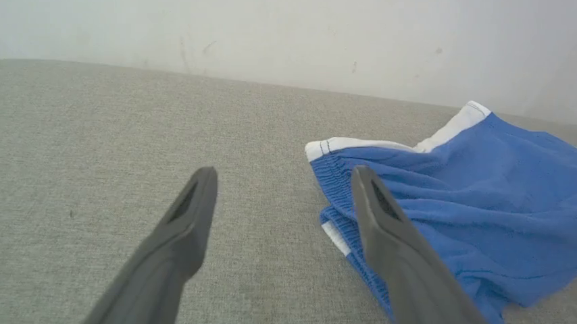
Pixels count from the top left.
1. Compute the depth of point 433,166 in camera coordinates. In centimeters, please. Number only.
25.1
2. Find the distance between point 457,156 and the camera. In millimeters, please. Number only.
283
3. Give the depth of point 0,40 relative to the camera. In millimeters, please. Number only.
483
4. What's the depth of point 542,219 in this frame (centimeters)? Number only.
20.4
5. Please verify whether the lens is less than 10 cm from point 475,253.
no
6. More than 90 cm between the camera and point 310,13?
no
